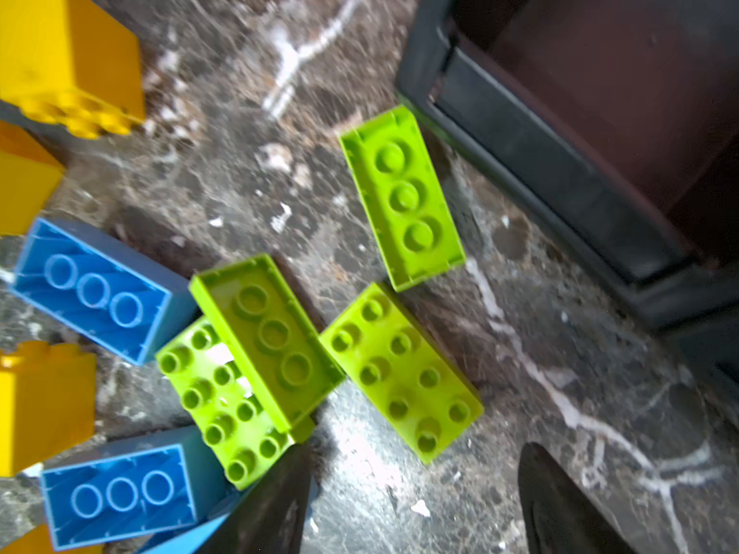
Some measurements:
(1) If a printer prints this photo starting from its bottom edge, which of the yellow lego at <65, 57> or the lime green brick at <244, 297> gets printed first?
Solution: the lime green brick
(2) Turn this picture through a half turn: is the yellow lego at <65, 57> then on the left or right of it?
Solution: right
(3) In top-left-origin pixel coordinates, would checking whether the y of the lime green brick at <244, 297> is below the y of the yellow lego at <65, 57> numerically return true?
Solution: no
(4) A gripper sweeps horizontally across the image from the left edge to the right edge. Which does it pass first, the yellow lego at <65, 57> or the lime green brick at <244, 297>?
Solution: the yellow lego
